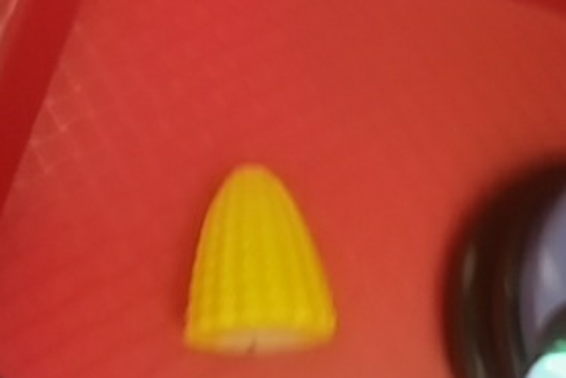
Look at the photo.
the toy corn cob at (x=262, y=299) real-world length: 4.1 centimeters
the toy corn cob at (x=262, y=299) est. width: 2.6 centimeters
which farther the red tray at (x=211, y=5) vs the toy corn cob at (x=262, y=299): the red tray
